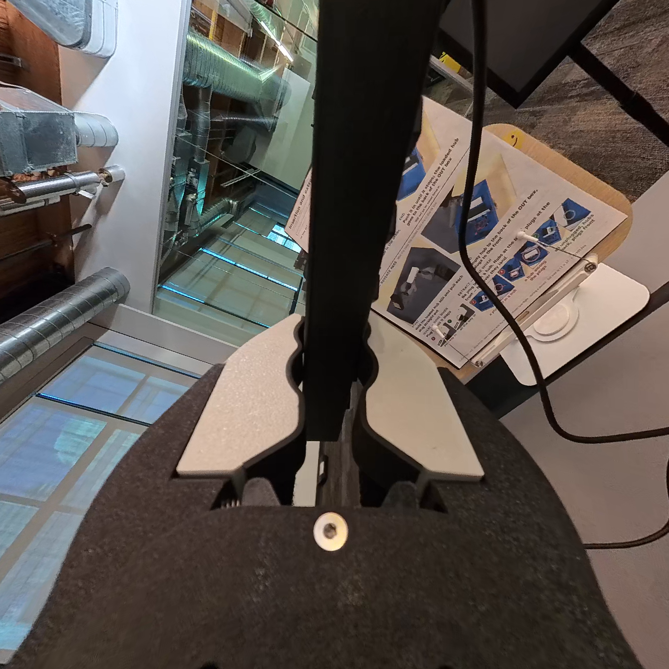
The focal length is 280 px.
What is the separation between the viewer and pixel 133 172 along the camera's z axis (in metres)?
2.38

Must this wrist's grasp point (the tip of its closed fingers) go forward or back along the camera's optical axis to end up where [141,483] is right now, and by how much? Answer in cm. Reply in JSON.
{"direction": "back", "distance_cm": 8.4}

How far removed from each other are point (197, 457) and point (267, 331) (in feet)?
0.18

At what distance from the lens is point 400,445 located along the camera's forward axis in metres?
0.07

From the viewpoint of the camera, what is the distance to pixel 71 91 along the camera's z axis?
2069 mm

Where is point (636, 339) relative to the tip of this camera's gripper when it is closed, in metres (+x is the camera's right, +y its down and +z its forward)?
(0.430, 0.015, 0.255)

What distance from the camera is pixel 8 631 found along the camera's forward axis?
1641 millimetres

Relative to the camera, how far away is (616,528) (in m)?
0.35

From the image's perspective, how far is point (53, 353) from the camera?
2729 millimetres

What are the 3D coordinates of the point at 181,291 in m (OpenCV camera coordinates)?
(-2.358, -0.656, 4.312)

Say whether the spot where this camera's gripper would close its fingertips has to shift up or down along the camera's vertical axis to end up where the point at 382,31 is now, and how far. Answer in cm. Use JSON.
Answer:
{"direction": "up", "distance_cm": 4.8}

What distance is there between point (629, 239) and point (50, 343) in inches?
129.11

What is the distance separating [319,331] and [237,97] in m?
5.76

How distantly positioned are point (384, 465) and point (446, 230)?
413 mm

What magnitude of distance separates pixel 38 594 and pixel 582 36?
3528 millimetres

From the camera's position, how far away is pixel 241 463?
6.4 centimetres

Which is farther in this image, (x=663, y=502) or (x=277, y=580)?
(x=663, y=502)

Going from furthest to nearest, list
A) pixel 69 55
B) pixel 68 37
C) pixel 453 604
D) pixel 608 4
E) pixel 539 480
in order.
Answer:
pixel 69 55, pixel 68 37, pixel 608 4, pixel 539 480, pixel 453 604

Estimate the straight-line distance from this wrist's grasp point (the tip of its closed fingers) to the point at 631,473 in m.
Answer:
0.47

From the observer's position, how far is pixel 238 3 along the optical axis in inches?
97.51

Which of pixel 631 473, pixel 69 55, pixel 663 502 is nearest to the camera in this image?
pixel 663 502

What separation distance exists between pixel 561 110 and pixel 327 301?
2.61m

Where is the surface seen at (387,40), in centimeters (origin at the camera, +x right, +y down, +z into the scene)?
(1.0, -5.5, 5.3)

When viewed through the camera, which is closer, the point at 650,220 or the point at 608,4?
the point at 650,220

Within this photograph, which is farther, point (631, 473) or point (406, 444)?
point (631, 473)

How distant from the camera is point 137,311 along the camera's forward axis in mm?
3055

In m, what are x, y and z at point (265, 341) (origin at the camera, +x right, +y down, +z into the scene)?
(-0.026, 0.003, 0.104)
